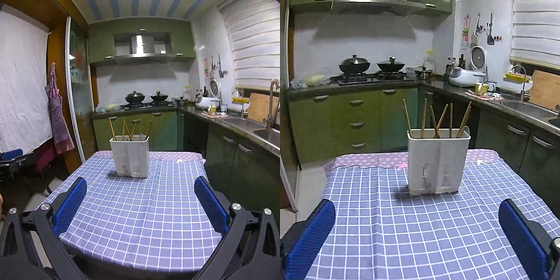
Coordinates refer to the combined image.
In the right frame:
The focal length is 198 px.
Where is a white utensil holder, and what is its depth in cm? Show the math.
Location: (437, 160)
Endpoints: (408, 162), (465, 159)
Size in pixels = √((465 − 408)² + (162 − 159)²) = 57 px
Physical size ≈ 13.9 cm
Distance = focal length × physical size ÷ size in pixels = 198 × 13.9 ÷ 57 = 48.3 cm
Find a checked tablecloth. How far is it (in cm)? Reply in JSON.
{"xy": [418, 257], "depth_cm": 33.1}
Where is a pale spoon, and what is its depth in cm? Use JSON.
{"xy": [465, 130], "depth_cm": 49.5}
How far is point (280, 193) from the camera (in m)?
1.208
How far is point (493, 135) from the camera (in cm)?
117.7
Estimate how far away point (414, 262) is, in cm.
31.9
